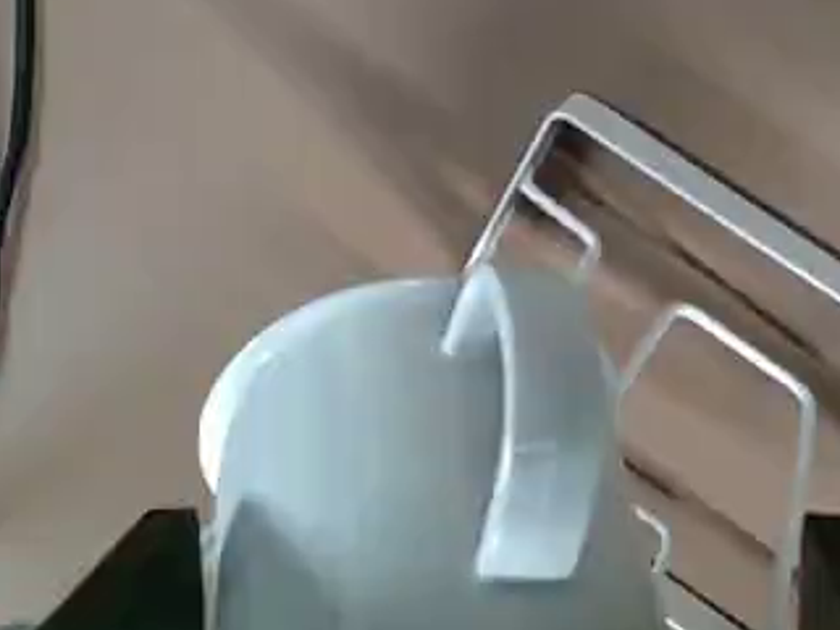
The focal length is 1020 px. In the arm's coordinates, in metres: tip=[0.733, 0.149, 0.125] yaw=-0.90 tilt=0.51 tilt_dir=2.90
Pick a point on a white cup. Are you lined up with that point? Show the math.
White cup: pixel (442, 563)
Spot straight below the gripper: (507, 527)
Gap right in the picture ≈ 0.006 m (measured in the arm's xy plane; from this camera angle, the point appears left of the landing spot)
Gap up in the picture ≈ 0.020 m (measured in the arm's xy plane; from this camera angle, the point appears below the landing spot)
Picture right, in the arm's axes = (cos(yaw), sin(yaw)) = (cos(-0.90), sin(-0.90)) = (0.622, -0.783)
Picture up, in the arm's axes = (-sin(yaw), cos(yaw)) = (0.783, 0.622)
Move = gap right × picture right + gap up × picture up = 0.006 × (0.622, -0.783) + 0.020 × (0.783, 0.622) = (0.019, 0.008) m
Goal = tip + move = (0.733, 0.149) + (0.019, 0.008) = (0.752, 0.157) m
Length of the move = √(0.019² + 0.008²) = 0.021 m
Lined up (within 0.02 m)? 0.021 ≥ 0.02, so no
